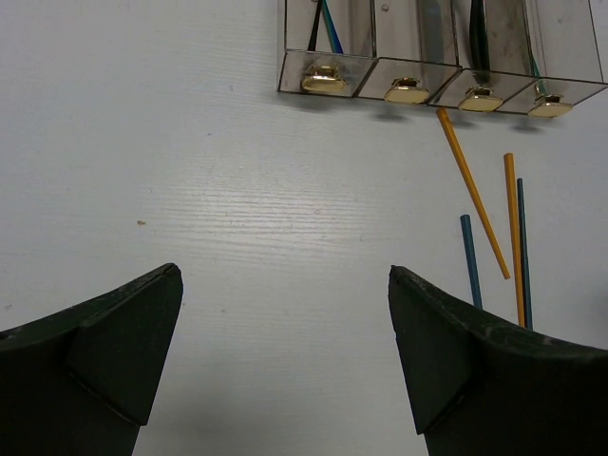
camera depth of the surface at 524,155 (millimeters) = 402
Distance (the surface at 418,217, the surface at 180,355) (millimeters) = 253
the surface at 423,335 depth estimate (millimeters) = 107
the surface at 433,380 distance to camera (millimeters) = 99
